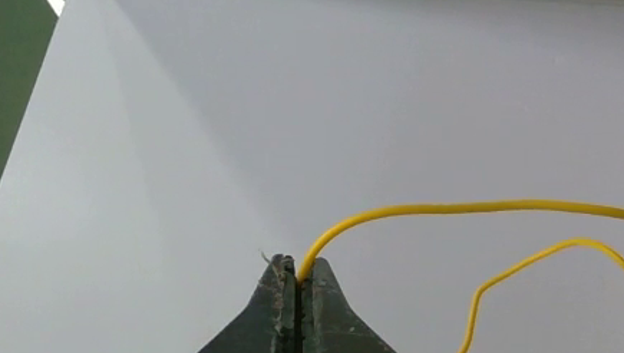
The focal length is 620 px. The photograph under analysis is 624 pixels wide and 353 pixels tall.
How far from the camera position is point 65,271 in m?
0.755

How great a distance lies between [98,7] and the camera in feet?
3.068

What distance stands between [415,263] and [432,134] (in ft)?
0.572

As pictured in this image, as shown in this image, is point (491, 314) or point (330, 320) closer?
point (330, 320)

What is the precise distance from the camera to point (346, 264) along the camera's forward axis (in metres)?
0.737

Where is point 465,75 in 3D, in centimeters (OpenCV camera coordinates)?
(20.5, -13.5, 83.5)

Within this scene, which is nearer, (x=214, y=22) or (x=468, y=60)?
(x=468, y=60)

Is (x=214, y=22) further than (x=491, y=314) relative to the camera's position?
Yes

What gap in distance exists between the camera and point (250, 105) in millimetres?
840

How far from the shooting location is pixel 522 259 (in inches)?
28.45

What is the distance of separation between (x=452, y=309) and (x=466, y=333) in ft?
0.102

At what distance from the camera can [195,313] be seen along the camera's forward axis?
2.371 feet

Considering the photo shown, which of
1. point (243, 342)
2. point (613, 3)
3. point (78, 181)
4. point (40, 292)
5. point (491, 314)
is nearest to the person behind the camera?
point (243, 342)

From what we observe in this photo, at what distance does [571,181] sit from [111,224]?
57.4cm

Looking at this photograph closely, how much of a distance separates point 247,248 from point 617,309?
1.409 feet

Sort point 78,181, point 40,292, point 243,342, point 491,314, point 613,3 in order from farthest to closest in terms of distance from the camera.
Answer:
1. point 613,3
2. point 78,181
3. point 40,292
4. point 491,314
5. point 243,342

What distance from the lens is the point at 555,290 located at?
27.76 inches

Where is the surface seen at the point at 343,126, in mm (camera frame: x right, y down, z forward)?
(41, -64, 815)

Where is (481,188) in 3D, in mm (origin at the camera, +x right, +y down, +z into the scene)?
(207, 15, 764)

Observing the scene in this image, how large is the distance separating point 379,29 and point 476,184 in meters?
0.266

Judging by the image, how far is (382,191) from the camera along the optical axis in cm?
77.2

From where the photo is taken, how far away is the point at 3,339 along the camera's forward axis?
72.3cm

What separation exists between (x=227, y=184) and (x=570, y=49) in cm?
49.2
